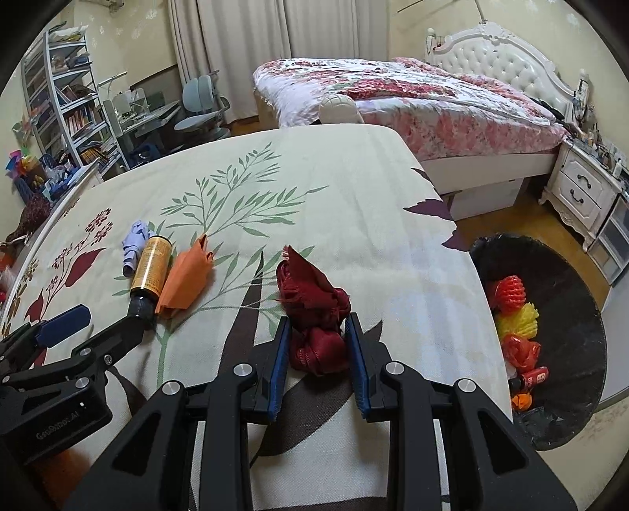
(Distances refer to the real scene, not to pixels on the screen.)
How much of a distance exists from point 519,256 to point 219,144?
489mm

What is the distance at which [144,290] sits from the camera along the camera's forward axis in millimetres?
129

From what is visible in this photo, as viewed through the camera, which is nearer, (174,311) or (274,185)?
(174,311)

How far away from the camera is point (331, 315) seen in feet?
0.357

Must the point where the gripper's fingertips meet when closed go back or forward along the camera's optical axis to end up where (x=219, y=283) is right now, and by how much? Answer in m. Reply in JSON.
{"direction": "forward", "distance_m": 0.023}

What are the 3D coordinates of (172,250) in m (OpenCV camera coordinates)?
(-0.122, -0.012, 0.178)

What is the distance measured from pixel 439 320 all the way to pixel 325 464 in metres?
0.100

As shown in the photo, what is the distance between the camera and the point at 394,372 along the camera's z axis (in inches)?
2.83

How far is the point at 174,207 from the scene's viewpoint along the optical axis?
0.735 feet

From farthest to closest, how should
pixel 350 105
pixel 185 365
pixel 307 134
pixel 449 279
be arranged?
pixel 350 105 → pixel 307 134 → pixel 449 279 → pixel 185 365

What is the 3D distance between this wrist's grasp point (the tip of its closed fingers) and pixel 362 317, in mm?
25

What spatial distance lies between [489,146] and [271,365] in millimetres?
1082

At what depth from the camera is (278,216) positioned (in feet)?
0.627

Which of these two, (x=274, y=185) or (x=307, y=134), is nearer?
(x=274, y=185)

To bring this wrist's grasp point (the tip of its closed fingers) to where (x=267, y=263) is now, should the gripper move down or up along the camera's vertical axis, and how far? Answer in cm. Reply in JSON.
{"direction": "up", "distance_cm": 3.7}

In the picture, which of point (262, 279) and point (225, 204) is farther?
point (225, 204)

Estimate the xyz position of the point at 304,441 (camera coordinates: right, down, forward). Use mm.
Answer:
(-6, 83, 91)

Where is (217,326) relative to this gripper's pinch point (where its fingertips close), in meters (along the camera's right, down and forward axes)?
(-0.061, 0.000, 0.003)

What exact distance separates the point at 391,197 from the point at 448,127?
0.669 metres

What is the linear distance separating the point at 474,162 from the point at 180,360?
1066 millimetres

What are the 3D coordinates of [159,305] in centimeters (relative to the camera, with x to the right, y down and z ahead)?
(-9.9, 2.6, 12.7)

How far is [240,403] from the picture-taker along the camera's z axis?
62 mm

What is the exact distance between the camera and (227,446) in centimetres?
4.3

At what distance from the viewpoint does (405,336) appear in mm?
122

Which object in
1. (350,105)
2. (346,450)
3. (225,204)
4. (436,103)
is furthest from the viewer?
(436,103)

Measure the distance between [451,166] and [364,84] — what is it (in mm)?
434

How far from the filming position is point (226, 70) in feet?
6.108
